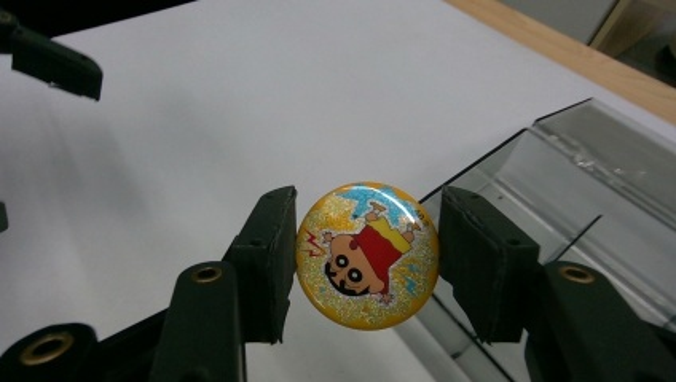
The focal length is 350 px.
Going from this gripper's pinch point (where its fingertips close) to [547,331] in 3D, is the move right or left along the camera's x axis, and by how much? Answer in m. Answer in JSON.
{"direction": "right", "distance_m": 0.029}

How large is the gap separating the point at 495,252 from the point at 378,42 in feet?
1.031

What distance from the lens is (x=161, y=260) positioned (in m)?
0.198

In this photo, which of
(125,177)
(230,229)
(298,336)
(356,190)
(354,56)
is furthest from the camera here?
(354,56)

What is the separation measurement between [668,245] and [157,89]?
0.356 m

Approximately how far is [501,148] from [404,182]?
0.213ft

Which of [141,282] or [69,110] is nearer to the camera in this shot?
[141,282]

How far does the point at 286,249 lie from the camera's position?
3.28 inches

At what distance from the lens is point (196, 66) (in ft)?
1.014

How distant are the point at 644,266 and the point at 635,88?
0.795 ft

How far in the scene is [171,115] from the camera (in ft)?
0.885

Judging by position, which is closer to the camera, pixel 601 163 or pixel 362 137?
pixel 601 163

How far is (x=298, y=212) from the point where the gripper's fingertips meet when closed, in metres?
0.113

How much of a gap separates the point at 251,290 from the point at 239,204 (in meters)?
0.159

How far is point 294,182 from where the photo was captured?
0.234 m

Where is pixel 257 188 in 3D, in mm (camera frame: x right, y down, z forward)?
(-53, -1, 230)

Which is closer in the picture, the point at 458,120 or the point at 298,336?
the point at 298,336

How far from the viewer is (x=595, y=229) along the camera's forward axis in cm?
20.2

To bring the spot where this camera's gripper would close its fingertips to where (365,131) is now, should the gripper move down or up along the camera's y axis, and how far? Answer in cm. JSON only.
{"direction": "up", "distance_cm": 5.2}

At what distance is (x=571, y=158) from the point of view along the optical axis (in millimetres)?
193

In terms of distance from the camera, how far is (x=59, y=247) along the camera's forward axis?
0.657ft

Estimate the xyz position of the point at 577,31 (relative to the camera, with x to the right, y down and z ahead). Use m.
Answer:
(0.837, -0.557, 1.197)

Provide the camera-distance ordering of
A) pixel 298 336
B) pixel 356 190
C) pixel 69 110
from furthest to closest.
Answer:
pixel 69 110 → pixel 298 336 → pixel 356 190

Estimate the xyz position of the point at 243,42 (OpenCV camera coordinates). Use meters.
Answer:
(-0.091, -0.144, 0.334)

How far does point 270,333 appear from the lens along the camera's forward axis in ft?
0.236

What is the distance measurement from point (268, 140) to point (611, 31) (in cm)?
141.2

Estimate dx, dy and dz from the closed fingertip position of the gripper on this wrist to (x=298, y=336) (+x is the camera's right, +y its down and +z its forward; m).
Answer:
(-0.028, 0.068, 0.063)
